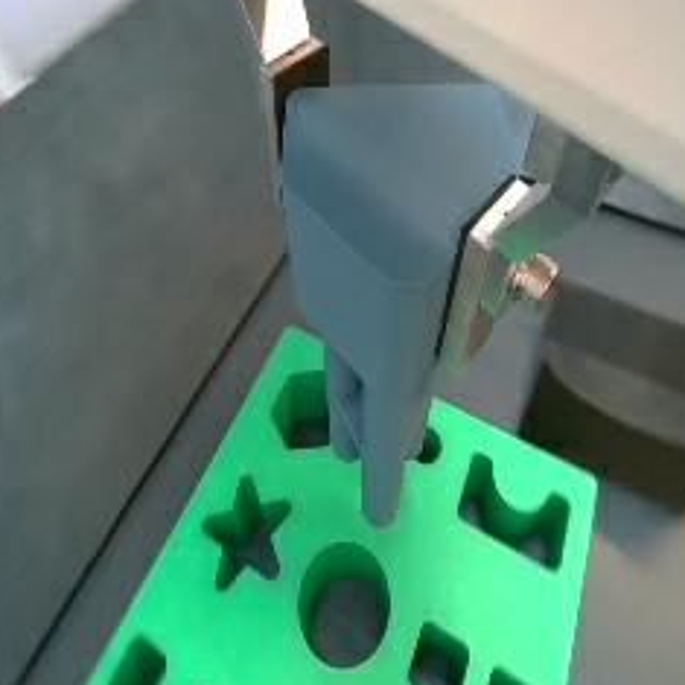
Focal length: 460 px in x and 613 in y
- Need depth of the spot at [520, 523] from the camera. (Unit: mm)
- 290mm
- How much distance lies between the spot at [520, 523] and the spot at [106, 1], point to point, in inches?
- 21.9in
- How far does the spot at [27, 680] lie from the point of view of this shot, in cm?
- 29.7cm
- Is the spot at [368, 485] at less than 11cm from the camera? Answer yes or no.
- no
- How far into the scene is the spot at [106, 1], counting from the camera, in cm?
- 49.2cm
